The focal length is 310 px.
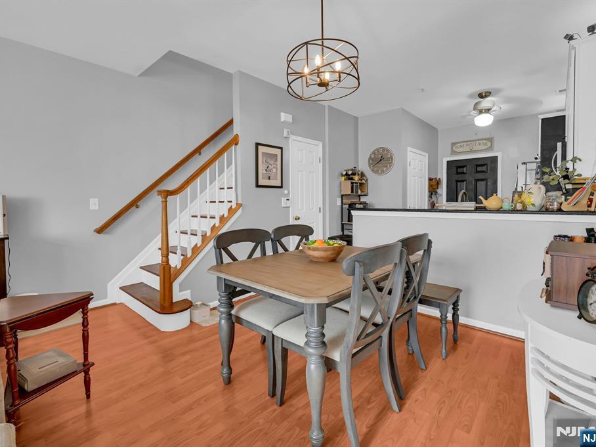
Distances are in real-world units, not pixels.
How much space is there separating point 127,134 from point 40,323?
272 centimetres

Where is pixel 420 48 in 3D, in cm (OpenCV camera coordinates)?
(126, -182, 329)

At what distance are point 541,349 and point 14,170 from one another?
3.96 metres

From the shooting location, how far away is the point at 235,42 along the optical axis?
10.1 ft

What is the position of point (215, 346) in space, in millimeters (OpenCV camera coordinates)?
(-672, 998, 2478)

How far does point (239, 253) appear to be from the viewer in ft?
12.6

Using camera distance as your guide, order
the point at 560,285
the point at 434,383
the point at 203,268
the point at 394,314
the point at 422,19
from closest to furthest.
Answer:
1. the point at 560,285
2. the point at 394,314
3. the point at 434,383
4. the point at 422,19
5. the point at 203,268

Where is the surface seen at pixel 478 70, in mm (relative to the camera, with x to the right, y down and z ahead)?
(2187, -1860, 3886)

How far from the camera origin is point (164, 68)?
3803mm

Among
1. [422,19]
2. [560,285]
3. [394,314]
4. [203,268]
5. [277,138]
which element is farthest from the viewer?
[277,138]

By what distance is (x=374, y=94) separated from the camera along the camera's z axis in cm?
463

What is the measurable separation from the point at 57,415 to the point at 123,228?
2.31 metres

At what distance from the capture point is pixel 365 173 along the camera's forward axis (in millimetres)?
5699

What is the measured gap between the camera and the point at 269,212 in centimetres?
415

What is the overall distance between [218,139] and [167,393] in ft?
11.5

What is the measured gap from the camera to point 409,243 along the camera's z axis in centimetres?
168

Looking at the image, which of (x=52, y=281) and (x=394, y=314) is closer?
(x=394, y=314)

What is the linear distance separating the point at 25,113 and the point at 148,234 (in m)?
1.71

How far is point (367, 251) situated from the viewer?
1.35 meters

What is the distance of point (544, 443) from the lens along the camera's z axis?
1140 millimetres

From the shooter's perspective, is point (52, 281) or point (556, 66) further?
point (556, 66)

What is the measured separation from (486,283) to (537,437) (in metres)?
1.89

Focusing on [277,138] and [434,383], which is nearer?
[434,383]
